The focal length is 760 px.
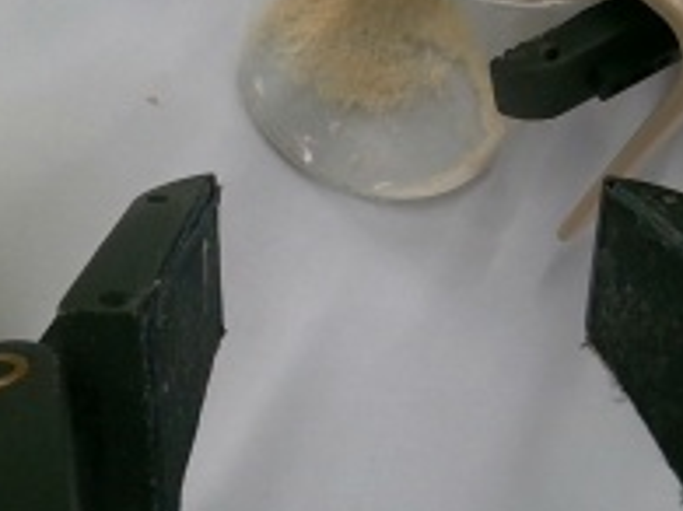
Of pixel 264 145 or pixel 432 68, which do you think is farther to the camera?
pixel 264 145

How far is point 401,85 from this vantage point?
17.3 cm

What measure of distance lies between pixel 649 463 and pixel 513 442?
37 mm

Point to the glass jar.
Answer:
[415, 29]

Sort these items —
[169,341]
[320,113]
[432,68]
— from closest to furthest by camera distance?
[169,341] < [432,68] < [320,113]

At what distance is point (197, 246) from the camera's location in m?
0.10

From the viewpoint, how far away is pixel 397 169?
200mm

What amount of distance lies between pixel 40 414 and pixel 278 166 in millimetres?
146

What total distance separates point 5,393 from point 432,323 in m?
0.14

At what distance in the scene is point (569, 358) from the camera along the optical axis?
201mm

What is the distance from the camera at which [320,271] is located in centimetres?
19.4

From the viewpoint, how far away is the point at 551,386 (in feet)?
0.64

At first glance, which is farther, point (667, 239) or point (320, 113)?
point (320, 113)

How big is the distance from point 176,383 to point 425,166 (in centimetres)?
12.8

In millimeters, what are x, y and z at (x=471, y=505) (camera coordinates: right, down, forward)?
(30, 57, 177)

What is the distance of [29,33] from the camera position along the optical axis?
0.20m

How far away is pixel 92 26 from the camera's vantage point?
20.9 centimetres

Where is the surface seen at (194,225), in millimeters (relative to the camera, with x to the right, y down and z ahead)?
(-18, -4, 94)
